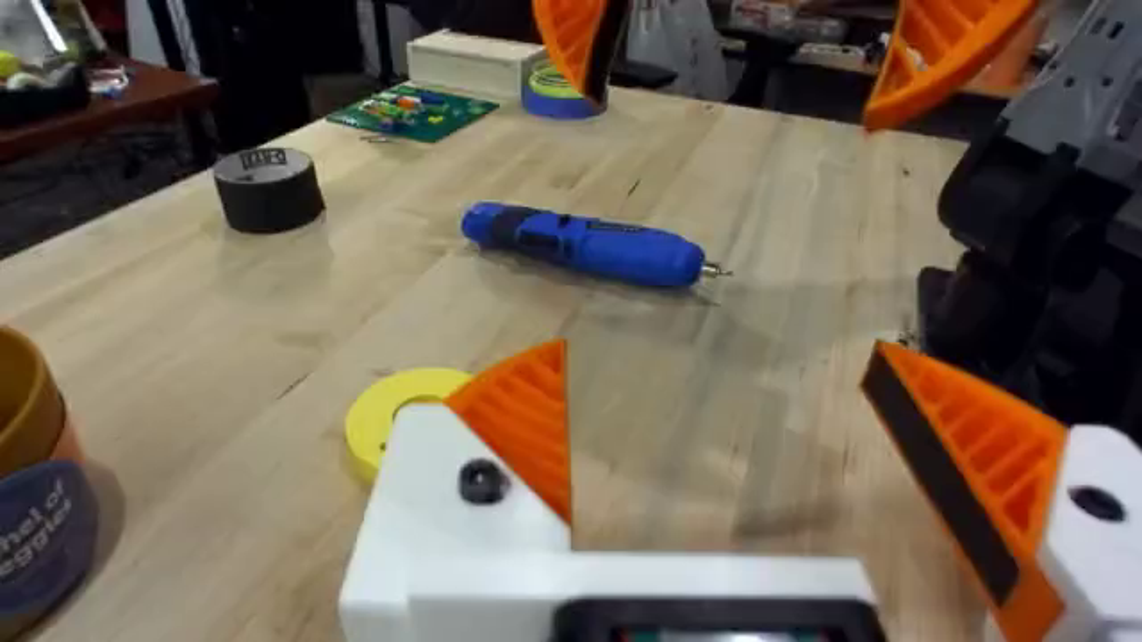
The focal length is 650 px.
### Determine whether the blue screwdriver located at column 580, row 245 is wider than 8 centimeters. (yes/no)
no

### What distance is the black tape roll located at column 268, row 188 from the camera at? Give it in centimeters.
57.1 centimeters from the camera.

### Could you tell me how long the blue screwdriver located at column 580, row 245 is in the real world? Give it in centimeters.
That's around 22.5 centimeters.

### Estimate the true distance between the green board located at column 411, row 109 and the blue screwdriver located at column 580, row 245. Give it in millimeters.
Around 466 millimeters.

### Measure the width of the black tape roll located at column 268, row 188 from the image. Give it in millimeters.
Something like 85 millimeters.

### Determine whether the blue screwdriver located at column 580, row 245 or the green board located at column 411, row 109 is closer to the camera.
The blue screwdriver is nearer the lens.

